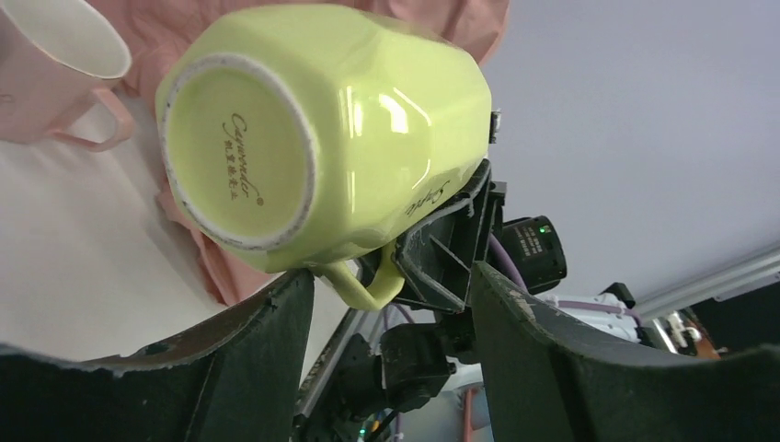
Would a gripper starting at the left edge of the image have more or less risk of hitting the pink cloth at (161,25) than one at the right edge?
More
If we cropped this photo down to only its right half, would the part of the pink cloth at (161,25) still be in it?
No
